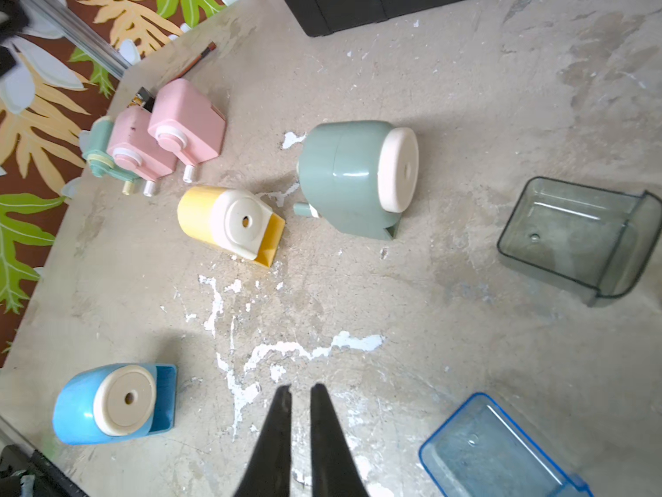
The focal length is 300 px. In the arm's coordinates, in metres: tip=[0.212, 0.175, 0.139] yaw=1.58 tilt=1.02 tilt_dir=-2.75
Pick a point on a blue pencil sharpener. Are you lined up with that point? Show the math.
Blue pencil sharpener: pixel (113, 404)
Going straight down, the gripper lands at: (401, 393)
Error right in the image ≈ -0.207 m
Error up in the image ≈ -0.011 m
Image right, in the arm's axes = (cos(yaw), sin(yaw)) = (cos(1.58), sin(1.58)) = (-0.009, 1.000)
Image up, in the arm's axes = (-sin(yaw), cos(yaw)) = (-1.000, -0.009)
Move = error right × image right + error up × image up = -0.207 × (-0.009, 1.000) + (-0.011) × (-1.000, -0.009) = (0.013, -0.207) m
New position = tip + move = (0.212, 0.175) + (0.013, -0.207) = (0.225, -0.032) m
Length of the move = √(0.013² + (-0.207)²) = 0.207 m
Lined up (within 0.02 m)? 0.207 ≥ 0.02, so no
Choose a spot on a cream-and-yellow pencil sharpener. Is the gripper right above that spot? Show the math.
Cream-and-yellow pencil sharpener: pixel (221, 216)
Going straight down, the gripper lands at: (401, 393)
Error right in the image ≈ -0.097 m
Error up in the image ≈ 0.111 m
Image right, in the arm's axes = (cos(yaw), sin(yaw)) = (cos(1.58), sin(1.58)) = (-0.009, 1.000)
Image up, in the arm's axes = (-sin(yaw), cos(yaw)) = (-1.000, -0.009)
Move = error right × image right + error up × image up = -0.097 × (-0.009, 1.000) + 0.111 × (-1.000, -0.009) = (-0.110, -0.098) m
New position = tip + move = (0.212, 0.175) + (-0.110, -0.098) = (0.102, 0.077) m
Length of the move = √((-0.110)² + (-0.098)²) = 0.147 m
Lined up (within 0.02 m)? 0.147 ≥ 0.02, so no
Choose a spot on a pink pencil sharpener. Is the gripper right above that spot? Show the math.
Pink pencil sharpener: pixel (186, 128)
Going straight down, the gripper lands at: (401, 393)
Error right in the image ≈ -0.198 m
Error up in the image ≈ 0.258 m
Image right, in the arm's axes = (cos(yaw), sin(yaw)) = (cos(1.58), sin(1.58)) = (-0.009, 1.000)
Image up, in the arm's axes = (-sin(yaw), cos(yaw)) = (-1.000, -0.009)
Move = error right × image right + error up × image up = -0.198 × (-0.009, 1.000) + 0.258 × (-1.000, -0.009) = (-0.256, -0.200) m
New position = tip + move = (0.212, 0.175) + (-0.256, -0.200) = (-0.044, -0.025) m
Length of the move = √((-0.256)² + (-0.200)²) = 0.325 m
Lined up (within 0.02 m)? 0.325 ≥ 0.02, so no
